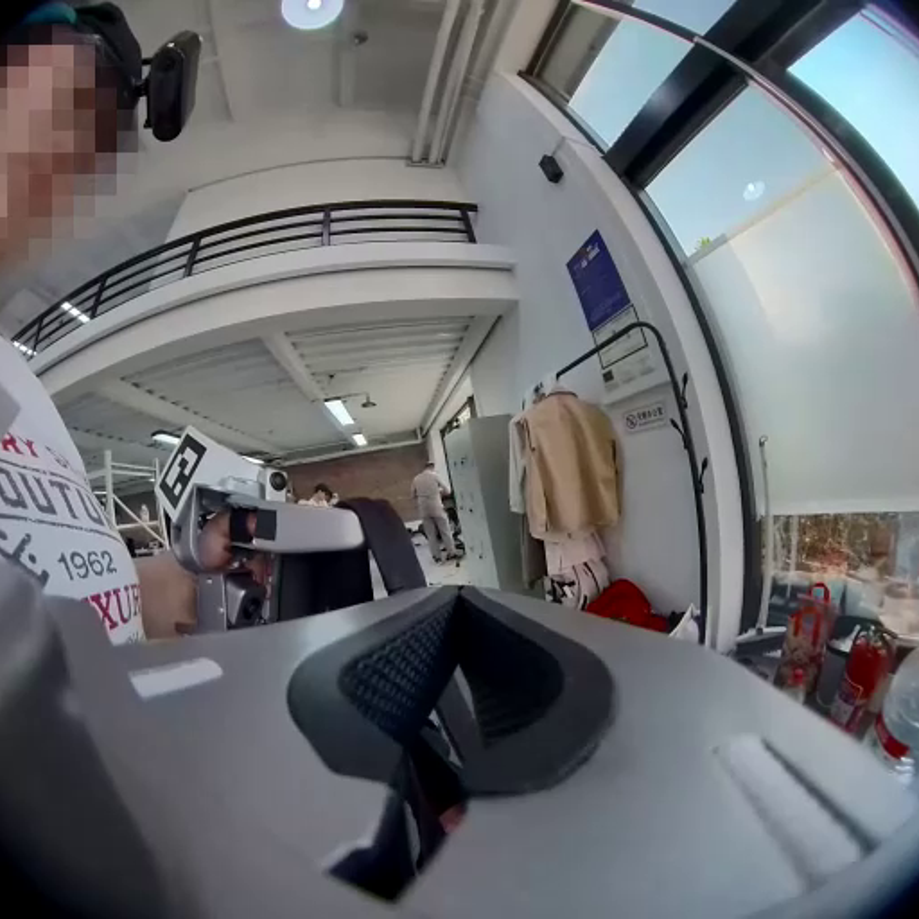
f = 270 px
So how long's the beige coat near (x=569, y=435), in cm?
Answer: 72.1 centimetres.
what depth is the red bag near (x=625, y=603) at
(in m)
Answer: 1.129 metres.
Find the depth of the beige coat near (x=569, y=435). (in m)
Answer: 1.362 metres.
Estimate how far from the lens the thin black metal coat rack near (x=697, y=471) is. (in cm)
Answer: 75.4 centimetres.
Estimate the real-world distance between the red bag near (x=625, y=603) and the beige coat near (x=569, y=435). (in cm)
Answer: 90.3 centimetres.
